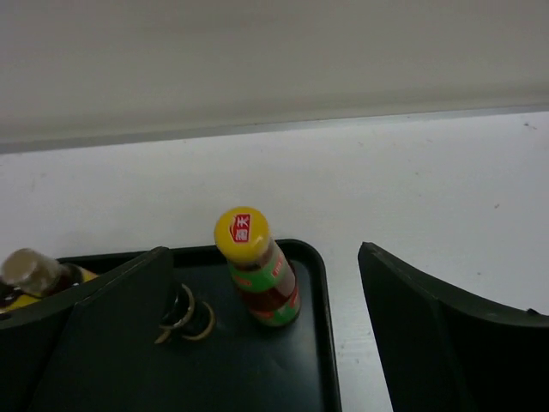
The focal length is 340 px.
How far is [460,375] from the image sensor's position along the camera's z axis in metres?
0.065

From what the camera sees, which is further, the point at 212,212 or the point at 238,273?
the point at 212,212

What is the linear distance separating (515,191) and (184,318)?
0.400m

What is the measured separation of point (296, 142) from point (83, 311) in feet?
1.362

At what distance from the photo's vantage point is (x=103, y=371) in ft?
0.291

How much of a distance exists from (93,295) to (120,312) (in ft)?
0.037

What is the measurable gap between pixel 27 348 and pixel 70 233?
43.7 cm

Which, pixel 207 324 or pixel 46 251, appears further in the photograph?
pixel 46 251

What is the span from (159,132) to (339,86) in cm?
27.2

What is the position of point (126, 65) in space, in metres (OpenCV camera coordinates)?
(-0.185, -0.177, 0.414)

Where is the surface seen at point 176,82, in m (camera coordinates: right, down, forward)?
(-0.131, -0.166, 0.441)

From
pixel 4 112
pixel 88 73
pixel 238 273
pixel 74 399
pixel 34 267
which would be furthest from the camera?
pixel 4 112

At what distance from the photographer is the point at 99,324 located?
0.285 feet

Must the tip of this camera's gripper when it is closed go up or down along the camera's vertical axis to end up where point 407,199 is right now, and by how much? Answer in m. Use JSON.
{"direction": "up", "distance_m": 0.031}

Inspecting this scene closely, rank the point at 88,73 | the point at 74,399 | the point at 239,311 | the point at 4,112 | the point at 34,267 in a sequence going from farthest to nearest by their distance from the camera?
the point at 4,112, the point at 88,73, the point at 239,311, the point at 34,267, the point at 74,399

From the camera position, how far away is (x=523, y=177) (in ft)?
1.340

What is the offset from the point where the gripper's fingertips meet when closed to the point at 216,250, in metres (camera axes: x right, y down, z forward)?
(-0.061, 0.027, 0.229)

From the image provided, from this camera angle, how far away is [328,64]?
42.1 centimetres

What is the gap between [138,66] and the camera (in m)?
0.416

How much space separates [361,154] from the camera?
1.474ft

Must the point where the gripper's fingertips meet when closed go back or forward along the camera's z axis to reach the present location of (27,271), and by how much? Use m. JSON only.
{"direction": "forward", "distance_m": 0.096}

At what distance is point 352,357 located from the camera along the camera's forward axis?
13.09 inches

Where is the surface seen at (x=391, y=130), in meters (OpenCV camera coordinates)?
(0.160, -0.109, 0.464)

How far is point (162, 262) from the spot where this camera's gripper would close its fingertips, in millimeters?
43

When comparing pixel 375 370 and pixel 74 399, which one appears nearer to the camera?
pixel 74 399

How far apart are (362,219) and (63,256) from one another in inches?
14.82

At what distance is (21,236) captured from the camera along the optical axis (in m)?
0.445
